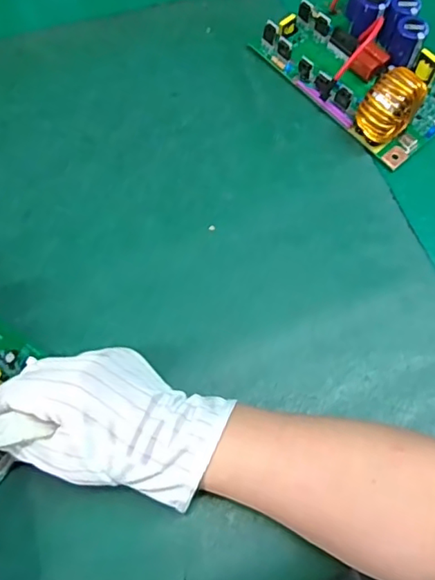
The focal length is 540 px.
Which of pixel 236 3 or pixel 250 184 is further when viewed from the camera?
pixel 236 3

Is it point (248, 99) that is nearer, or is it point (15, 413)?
point (15, 413)

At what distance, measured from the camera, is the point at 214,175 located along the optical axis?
475 mm

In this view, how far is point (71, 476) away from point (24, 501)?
0.07 metres

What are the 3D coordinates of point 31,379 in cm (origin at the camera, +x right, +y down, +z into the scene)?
(-11.1, 5.1, 36.0)

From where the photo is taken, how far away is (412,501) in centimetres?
32.5

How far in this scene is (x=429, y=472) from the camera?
0.33 m

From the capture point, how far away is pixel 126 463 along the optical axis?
0.35 meters

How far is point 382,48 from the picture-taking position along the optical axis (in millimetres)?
481

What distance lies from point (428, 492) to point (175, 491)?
0.15m

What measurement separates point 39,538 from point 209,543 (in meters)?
0.11

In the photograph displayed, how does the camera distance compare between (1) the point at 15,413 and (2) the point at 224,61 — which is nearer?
(1) the point at 15,413

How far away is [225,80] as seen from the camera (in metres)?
0.51

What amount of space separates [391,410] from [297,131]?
253 mm

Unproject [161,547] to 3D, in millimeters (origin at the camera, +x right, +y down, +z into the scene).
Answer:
(-33, 158, 384)

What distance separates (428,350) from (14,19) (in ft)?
1.67

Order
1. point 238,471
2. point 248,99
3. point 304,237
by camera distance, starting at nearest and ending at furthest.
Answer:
point 238,471 < point 304,237 < point 248,99

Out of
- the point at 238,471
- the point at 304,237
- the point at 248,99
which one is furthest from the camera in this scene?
the point at 248,99

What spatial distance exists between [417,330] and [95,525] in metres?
0.26

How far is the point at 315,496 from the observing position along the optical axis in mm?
340

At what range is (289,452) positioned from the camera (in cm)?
35.0

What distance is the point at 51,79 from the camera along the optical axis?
1.673 feet

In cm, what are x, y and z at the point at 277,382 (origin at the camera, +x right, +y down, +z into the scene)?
(4.5, 6.4, 41.0)
